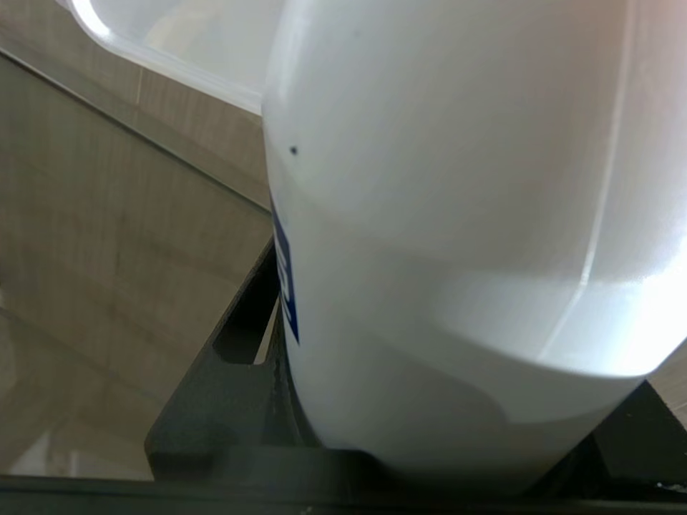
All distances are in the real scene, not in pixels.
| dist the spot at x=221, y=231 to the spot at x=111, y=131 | 7.9 inches. |
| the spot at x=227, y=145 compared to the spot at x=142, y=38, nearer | The spot at x=142, y=38. |
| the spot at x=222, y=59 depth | 9.5 inches. |
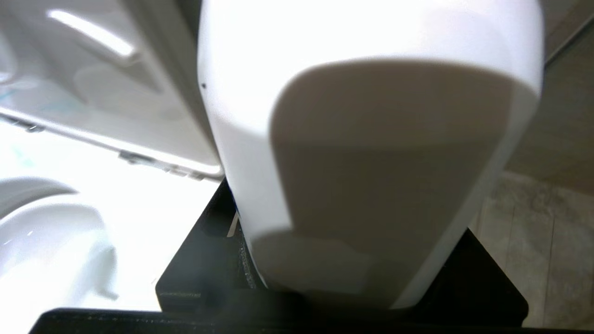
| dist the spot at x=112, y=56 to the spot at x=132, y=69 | 0.4 inches. |
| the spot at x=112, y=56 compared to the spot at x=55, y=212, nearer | The spot at x=112, y=56. |
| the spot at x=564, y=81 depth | 15.8 inches. |
